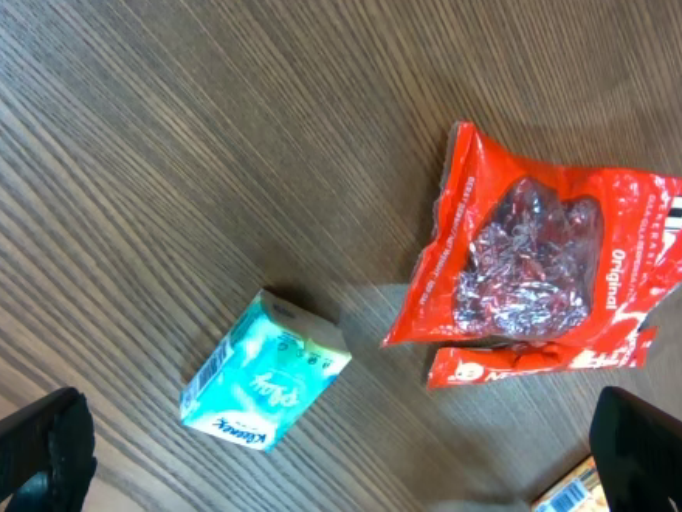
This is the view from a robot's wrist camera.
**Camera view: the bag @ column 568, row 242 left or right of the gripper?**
Right.

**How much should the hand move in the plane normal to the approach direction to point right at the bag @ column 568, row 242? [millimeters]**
Right by 103 mm; down by 31 mm.

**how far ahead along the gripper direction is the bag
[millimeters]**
132 mm.

